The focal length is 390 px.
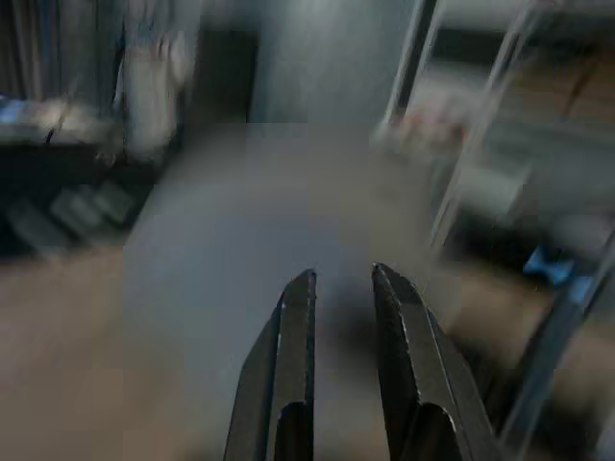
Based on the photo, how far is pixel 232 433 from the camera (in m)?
0.06

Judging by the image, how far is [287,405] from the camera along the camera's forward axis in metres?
0.06

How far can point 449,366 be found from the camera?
70 mm

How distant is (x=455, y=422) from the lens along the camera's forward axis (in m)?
0.06

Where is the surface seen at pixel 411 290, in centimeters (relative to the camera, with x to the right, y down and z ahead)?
(2.2, 1.4, 8.8)

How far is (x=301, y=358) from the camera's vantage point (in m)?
0.07

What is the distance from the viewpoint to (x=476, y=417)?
62 mm

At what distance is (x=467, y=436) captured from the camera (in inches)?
2.34

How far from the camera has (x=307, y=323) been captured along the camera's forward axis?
0.266 feet

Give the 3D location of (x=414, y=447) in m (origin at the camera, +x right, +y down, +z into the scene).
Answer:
(0.018, 0.038, 0.069)

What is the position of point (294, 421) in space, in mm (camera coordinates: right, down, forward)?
(-3, 32, 66)

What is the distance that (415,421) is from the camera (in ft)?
0.22

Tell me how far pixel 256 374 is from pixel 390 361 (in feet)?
0.09
